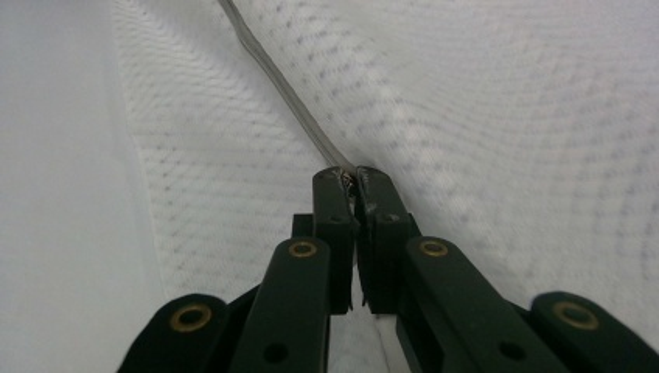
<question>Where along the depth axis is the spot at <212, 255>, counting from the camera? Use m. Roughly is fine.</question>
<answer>0.12 meters.</answer>
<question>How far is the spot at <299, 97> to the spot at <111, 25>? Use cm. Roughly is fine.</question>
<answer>15 centimeters.</answer>
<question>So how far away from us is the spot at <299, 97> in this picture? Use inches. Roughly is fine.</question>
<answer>5 inches.</answer>
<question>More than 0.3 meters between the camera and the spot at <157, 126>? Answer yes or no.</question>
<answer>No.</answer>
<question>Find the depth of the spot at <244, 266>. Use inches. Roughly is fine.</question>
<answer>4 inches.</answer>
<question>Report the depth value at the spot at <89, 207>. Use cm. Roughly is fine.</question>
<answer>15 centimeters.</answer>
